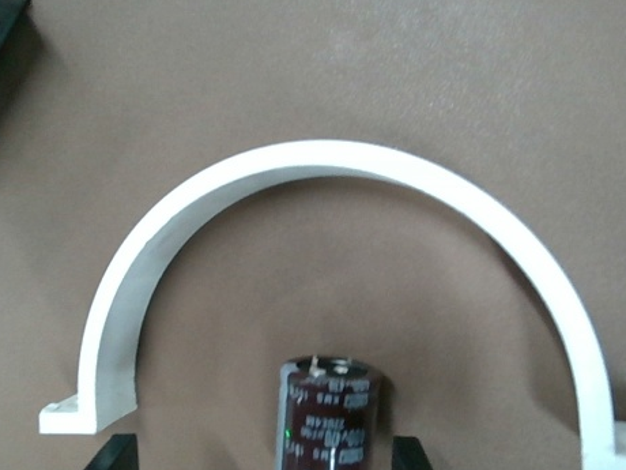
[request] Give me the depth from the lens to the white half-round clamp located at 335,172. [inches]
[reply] 6.4
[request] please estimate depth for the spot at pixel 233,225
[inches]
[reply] 7.1
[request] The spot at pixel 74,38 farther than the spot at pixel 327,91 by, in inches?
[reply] 1.1
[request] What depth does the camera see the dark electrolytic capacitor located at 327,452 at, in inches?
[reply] 5.7
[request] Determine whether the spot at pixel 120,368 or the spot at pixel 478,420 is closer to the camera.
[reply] spot at pixel 478,420
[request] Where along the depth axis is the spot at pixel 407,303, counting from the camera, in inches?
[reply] 6.4
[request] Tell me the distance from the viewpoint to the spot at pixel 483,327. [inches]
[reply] 6.2
